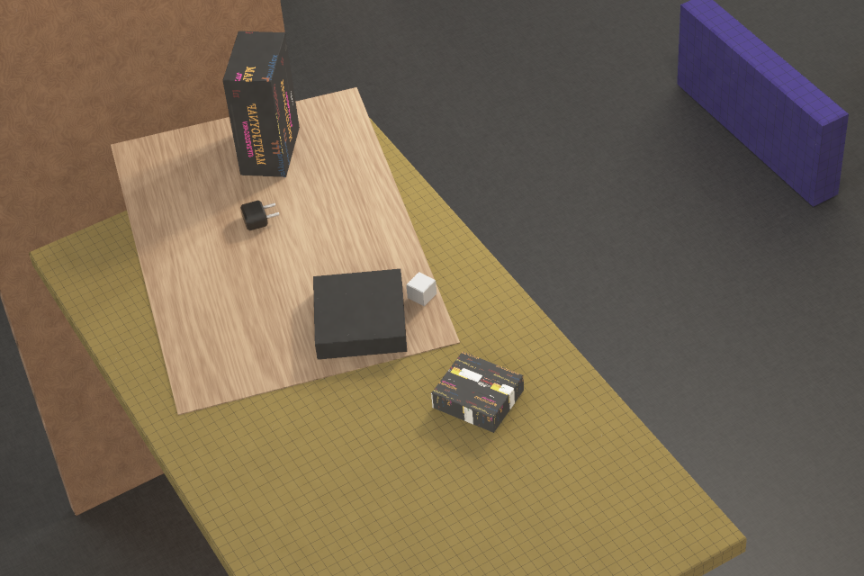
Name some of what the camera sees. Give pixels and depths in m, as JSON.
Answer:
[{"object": "box", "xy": [359, 314], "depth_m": 2.277}]

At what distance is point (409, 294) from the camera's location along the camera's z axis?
2.32 metres

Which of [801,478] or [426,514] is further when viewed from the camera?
[801,478]

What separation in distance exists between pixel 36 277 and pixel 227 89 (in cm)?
60.1

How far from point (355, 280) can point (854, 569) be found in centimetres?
117.2

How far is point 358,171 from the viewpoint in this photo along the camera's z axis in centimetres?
249.9

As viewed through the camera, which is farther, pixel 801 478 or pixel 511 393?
pixel 801 478

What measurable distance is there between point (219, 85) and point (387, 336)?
27.52 inches

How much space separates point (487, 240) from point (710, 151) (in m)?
0.51

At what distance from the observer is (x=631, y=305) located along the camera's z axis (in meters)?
3.48

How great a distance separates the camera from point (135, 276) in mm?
2390

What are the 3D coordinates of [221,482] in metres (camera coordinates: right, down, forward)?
(-0.244, 0.226, 2.149)

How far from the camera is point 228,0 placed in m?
2.69

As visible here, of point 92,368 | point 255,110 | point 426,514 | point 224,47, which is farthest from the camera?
point 92,368

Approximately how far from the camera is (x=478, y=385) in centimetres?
218.9

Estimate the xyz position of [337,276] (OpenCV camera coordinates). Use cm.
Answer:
(-11.9, -1.4, 232.4)

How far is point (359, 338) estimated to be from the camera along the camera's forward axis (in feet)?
7.38

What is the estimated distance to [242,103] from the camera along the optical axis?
241.2 centimetres
